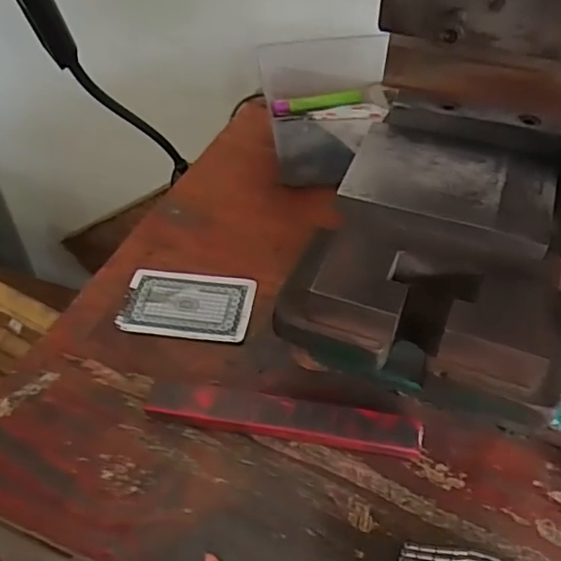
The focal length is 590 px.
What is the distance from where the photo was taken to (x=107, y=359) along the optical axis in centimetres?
35.9

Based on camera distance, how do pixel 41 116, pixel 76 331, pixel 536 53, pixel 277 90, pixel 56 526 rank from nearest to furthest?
pixel 536 53
pixel 56 526
pixel 76 331
pixel 277 90
pixel 41 116

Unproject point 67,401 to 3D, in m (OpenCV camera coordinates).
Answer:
(-0.127, 0.072, 0.340)

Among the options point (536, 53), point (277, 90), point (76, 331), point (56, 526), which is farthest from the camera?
point (277, 90)

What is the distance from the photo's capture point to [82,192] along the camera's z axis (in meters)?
1.069

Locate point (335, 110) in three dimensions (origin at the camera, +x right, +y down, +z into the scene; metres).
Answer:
(0.048, -0.148, 0.526)

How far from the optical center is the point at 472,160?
1.012ft

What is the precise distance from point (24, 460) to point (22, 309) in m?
0.363

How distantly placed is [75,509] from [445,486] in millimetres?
192

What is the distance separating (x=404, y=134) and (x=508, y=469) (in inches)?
7.44

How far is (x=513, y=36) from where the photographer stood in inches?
8.91

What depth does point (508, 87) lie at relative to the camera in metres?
0.259

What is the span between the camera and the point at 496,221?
11.05 inches

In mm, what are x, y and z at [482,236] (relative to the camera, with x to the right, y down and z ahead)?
(94, -20, 277)

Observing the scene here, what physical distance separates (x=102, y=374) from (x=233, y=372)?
0.080 meters

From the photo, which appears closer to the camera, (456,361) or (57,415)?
(456,361)

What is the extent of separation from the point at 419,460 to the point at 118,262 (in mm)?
243

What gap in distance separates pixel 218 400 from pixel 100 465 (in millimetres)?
72

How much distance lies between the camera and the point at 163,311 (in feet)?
1.271

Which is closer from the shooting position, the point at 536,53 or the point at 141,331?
the point at 536,53

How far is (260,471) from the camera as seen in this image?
30.8 cm

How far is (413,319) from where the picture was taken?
284 millimetres
